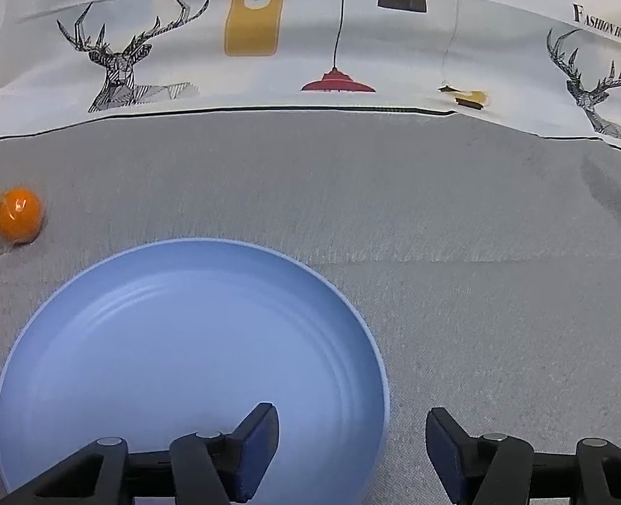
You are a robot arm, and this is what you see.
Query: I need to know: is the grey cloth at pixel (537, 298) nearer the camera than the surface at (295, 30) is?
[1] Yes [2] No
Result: [1]
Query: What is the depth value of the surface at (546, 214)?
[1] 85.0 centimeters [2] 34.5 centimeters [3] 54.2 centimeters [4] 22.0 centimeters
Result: [2]
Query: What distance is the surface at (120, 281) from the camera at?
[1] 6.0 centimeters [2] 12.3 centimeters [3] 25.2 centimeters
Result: [3]
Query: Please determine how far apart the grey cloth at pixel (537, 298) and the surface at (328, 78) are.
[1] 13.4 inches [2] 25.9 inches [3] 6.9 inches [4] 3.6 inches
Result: [1]
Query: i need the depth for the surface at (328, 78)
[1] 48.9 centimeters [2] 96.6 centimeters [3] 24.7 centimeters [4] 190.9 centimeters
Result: [1]
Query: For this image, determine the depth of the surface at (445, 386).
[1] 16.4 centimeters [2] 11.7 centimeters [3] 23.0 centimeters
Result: [3]
